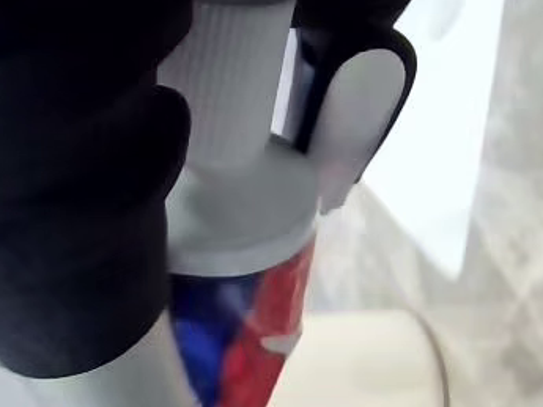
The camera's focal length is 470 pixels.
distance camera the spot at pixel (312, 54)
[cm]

It's about 10.0 cm away.

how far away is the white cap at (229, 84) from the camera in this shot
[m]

The camera is 0.082 m from the white cap at (229, 84).

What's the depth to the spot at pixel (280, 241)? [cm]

About 9.7 cm from the camera.

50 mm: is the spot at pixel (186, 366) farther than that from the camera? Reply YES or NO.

YES

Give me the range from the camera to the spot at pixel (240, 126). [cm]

8.8 cm, roughly.

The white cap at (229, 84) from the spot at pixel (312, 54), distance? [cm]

It's about 2.5 cm.

